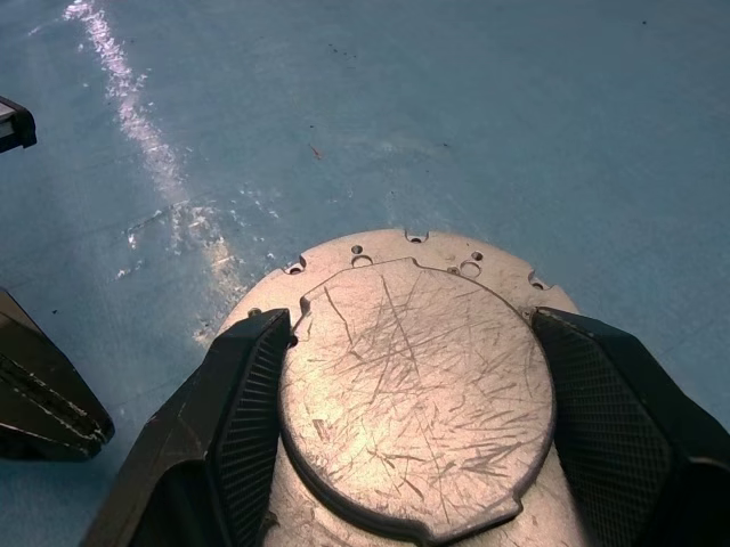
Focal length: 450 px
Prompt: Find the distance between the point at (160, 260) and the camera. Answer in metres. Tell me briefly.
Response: About 0.16 meters.

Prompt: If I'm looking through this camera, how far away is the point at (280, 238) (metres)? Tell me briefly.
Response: Roughly 0.17 meters from the viewpoint.

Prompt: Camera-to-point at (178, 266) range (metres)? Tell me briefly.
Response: Roughly 0.16 meters.

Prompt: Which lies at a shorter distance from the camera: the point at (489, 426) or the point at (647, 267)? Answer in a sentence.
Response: The point at (489, 426) is in front.

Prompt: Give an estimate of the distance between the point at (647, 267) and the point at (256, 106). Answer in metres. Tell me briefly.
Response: Roughly 0.18 meters.

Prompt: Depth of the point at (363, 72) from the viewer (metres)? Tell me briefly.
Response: 0.24 meters, roughly.

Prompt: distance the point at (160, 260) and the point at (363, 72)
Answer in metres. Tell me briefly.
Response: Straight line: 0.15 meters.

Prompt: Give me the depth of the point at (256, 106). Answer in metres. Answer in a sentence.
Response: That's 0.22 meters.

